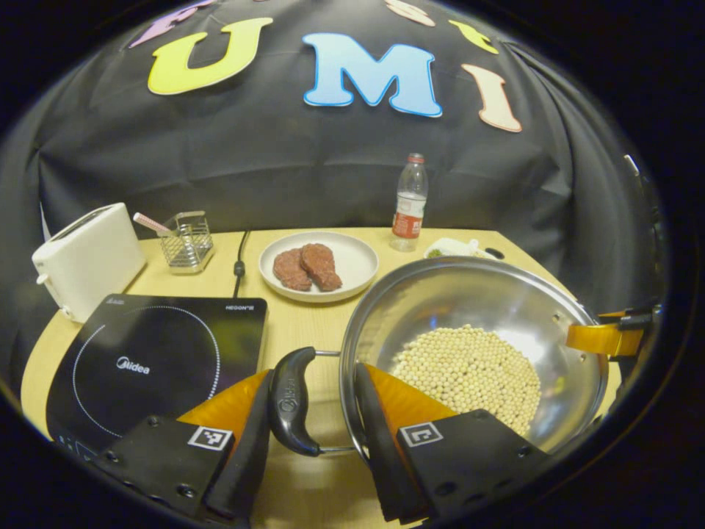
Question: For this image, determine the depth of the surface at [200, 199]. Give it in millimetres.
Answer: approx. 489 mm

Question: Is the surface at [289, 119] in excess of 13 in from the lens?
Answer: yes

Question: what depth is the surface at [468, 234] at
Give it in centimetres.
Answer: approx. 66.2 cm

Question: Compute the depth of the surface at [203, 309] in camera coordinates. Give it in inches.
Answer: approx. 9.7 in

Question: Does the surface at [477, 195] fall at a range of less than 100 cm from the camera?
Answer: yes

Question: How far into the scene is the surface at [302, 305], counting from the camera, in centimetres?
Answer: approx. 35.5 cm

